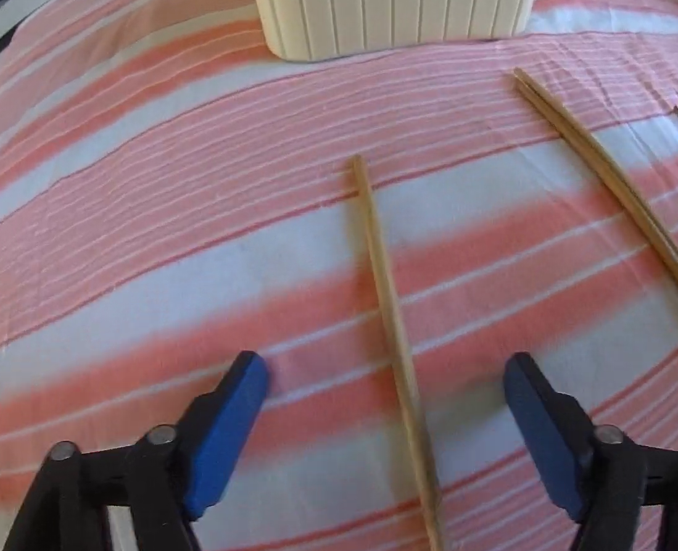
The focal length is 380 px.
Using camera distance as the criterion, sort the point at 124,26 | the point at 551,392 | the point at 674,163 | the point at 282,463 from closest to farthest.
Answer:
the point at 551,392, the point at 282,463, the point at 674,163, the point at 124,26

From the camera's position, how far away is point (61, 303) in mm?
139

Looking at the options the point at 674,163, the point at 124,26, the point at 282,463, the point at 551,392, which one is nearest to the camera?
the point at 551,392

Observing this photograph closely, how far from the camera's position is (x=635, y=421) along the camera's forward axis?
0.097 m

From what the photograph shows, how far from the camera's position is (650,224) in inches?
4.83

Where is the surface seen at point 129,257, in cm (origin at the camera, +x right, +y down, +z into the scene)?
(-8.9, -0.6, 14.3)

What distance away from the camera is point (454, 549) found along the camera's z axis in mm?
93

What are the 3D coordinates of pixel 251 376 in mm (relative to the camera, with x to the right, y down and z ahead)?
(-26, 29, 107)

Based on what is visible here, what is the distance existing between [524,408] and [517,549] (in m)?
0.053

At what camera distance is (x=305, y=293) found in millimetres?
130

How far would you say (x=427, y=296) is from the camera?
4.93 inches

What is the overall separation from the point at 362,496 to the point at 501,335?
0.227 feet

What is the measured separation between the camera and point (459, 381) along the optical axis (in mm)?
114

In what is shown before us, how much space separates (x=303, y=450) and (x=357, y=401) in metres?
0.023

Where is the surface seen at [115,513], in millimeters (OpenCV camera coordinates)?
(-87, 89, 105)

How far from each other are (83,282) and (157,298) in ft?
0.147

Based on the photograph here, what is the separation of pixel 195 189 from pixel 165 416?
0.092 metres

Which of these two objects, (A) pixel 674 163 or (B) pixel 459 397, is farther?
(A) pixel 674 163

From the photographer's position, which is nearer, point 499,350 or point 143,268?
point 499,350

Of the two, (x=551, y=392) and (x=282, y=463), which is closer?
(x=551, y=392)

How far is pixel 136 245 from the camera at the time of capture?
0.476 feet

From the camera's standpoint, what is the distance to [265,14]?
0.518 ft
